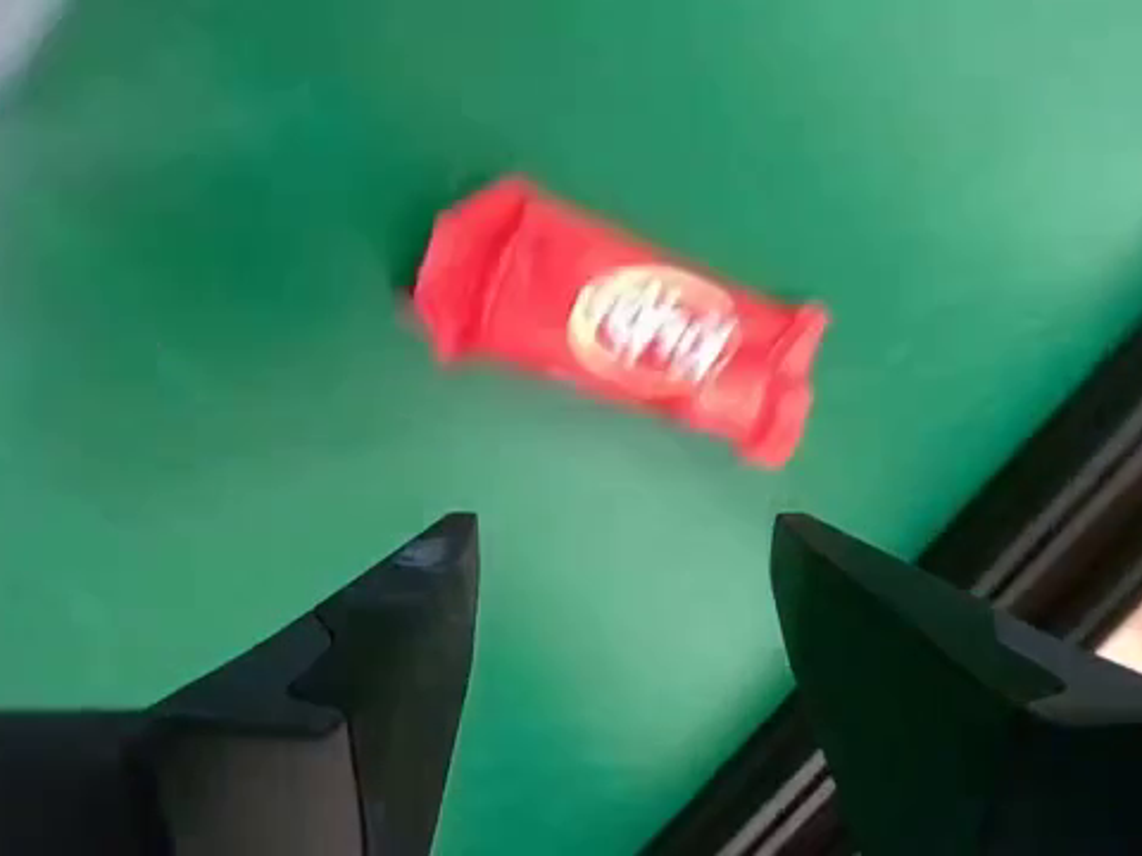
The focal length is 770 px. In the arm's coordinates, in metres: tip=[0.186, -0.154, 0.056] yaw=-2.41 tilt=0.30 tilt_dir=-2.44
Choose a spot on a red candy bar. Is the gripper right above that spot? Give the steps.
Red candy bar: pixel (546, 293)
Going straight down, the gripper lands at: (527, 397)
Offset right in the image ~ 0.004 m
Offset up in the image ~ 0.025 m
Image right, in the arm's axes = (cos(yaw), sin(yaw)) = (cos(-2.41), sin(-2.41)) = (-0.744, -0.668)
Image up, in the arm's axes = (-sin(yaw), cos(yaw)) = (0.668, -0.744)
Move = offset right * image right + offset up * image up = 0.004 * (-0.744, -0.668) + 0.025 * (0.668, -0.744) = (0.014, -0.021) m
Target = tip + move = (0.186, -0.154) + (0.014, -0.021) = (0.200, -0.175) m
Length of the move = sqrt(0.014**2 + (-0.021)**2) = 0.025 m
Lined up (within 0.02 m)? 0.025 >= 0.02, so no
